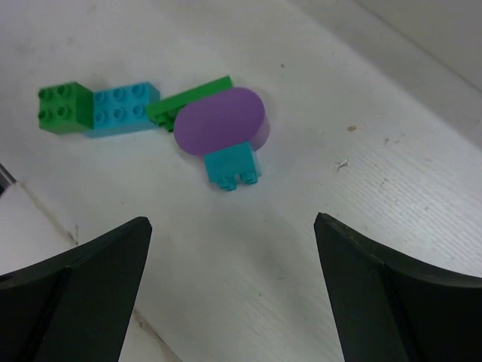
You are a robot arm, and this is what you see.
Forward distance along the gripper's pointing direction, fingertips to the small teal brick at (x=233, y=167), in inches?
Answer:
1.9 inches.
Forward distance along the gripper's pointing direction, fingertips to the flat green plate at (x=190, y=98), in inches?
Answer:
3.6 inches.
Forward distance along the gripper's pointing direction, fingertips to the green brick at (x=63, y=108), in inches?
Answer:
3.8 inches.
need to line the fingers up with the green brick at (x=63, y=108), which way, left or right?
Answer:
Left.
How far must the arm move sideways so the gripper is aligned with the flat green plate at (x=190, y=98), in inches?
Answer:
Left: 1.2 inches.
